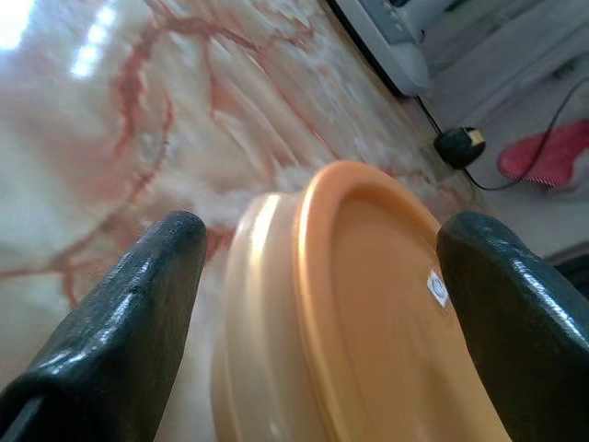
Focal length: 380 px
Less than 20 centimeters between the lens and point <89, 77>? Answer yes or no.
yes
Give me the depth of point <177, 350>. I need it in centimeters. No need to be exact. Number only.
8
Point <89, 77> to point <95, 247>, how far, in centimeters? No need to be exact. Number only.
7
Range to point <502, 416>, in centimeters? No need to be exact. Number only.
8
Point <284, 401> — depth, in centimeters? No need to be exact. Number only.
8
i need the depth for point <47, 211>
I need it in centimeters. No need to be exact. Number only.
11
